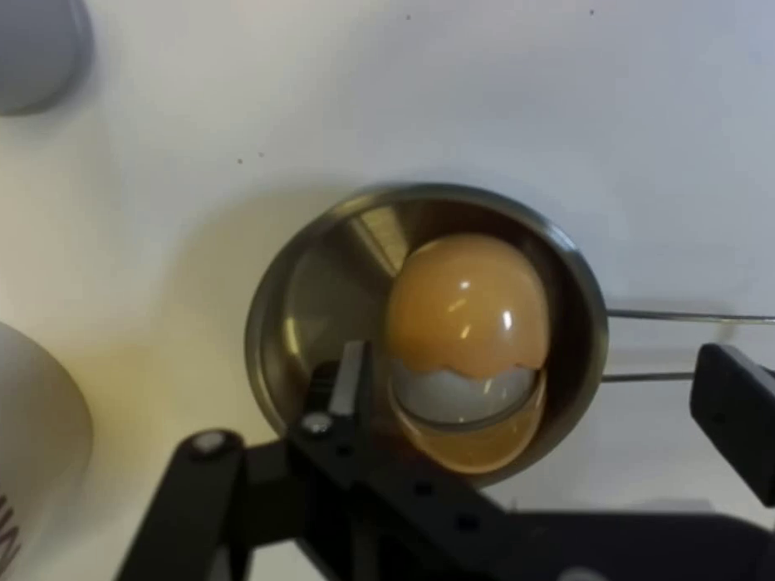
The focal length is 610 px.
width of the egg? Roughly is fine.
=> 43 mm
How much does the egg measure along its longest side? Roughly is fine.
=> 66 mm
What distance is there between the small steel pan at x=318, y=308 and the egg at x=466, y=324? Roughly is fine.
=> 49 mm
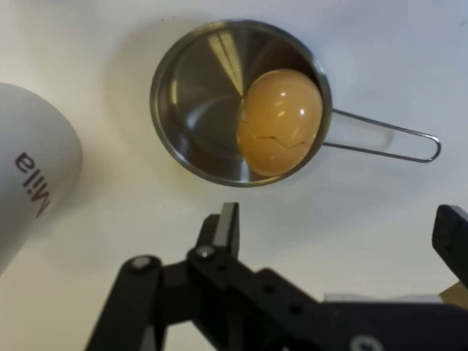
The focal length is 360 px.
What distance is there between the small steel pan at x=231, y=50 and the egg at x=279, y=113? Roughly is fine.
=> 47 mm
